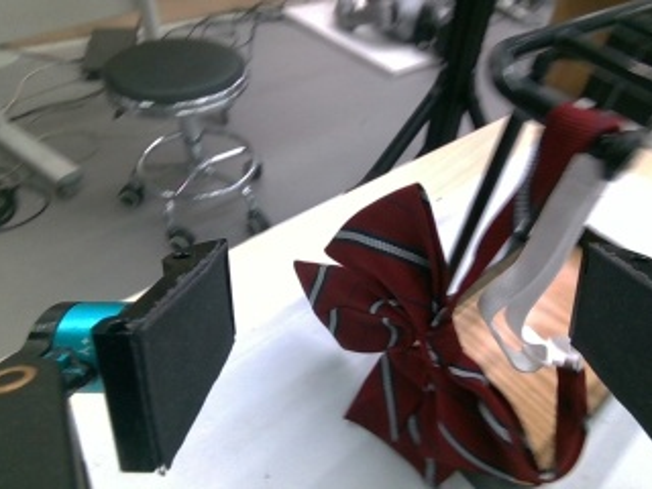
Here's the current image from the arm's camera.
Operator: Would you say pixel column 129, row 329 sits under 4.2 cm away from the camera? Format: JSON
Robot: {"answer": false}
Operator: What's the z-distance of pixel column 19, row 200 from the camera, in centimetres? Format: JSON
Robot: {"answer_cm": 130.4}
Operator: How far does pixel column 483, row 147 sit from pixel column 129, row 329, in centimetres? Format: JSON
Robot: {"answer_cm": 45.9}
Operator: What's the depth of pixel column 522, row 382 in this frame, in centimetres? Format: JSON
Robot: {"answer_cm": 24.4}
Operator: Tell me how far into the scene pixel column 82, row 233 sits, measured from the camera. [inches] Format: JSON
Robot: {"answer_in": 48.2}
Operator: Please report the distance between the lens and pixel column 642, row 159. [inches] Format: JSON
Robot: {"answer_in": 18.2}
